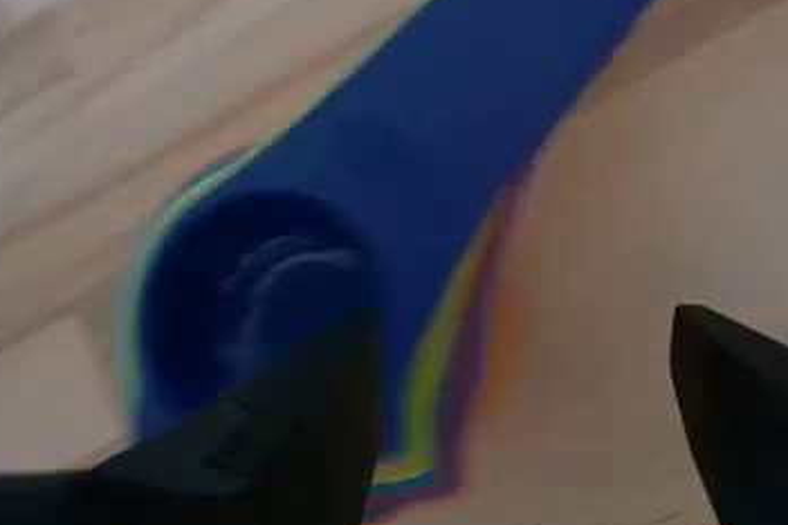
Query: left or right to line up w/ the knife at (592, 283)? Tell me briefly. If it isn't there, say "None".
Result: None
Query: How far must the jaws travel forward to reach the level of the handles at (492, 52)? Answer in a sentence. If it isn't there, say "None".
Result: The forward offset of the handles at (492, 52) from the gripper's fingertips along the tool axis is 3.9 cm.
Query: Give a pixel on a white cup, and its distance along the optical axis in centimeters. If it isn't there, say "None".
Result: None
